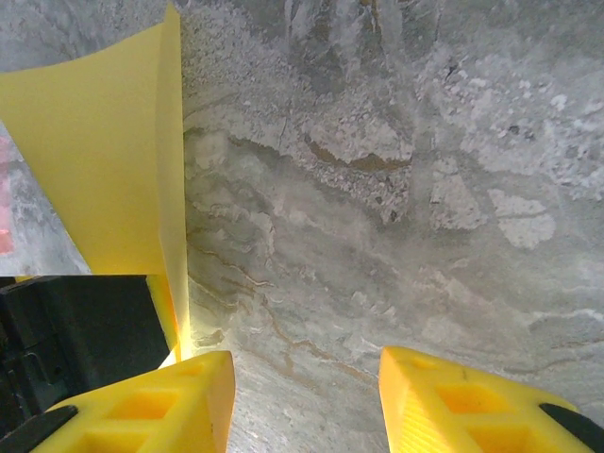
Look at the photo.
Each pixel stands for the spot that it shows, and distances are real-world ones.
The point at column 569, row 350 to the point at column 63, row 308, how far?
Roughly 152 millimeters.
Which of the point at column 88, row 284 and the point at column 38, row 41 is at the front, depth-wise?
That's the point at column 88, row 284.
In this picture, how far from the camera is the point at column 503, row 116?
Somewhere near 90 millimeters.
Along the viewing direction, how far away is the point at column 414, row 318?
Depth: 112 millimeters.
I'm trying to tell which is farther from the camera, the point at column 63, row 308 or the point at column 569, row 350.
The point at column 63, row 308 is more distant.
Report the depth value at the point at column 310, row 301.
It's roughly 139 millimeters from the lens.
